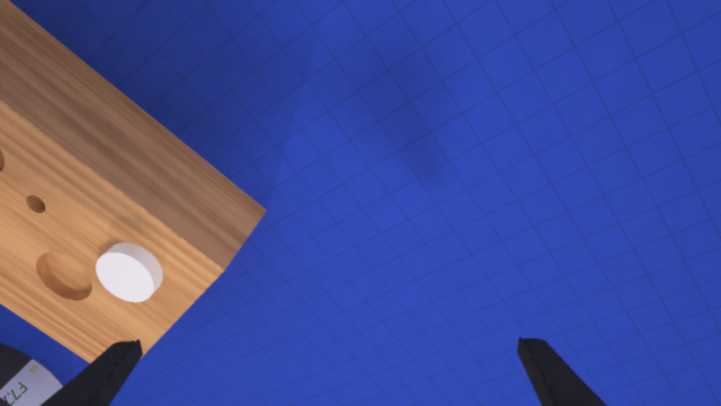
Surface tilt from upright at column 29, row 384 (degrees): 2
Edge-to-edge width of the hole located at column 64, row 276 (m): 0.02
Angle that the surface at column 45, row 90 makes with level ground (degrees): 90
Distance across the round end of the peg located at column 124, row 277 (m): 0.02
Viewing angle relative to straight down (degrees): 31
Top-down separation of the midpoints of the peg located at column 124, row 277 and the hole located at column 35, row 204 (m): 0.04
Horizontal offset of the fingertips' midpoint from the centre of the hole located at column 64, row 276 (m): 0.11
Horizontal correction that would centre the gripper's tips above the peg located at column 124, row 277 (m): 0.08
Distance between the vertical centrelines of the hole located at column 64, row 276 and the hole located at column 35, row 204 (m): 0.03
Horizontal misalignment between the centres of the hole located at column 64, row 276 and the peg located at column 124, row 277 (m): 0.03
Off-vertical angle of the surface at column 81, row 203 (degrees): 90
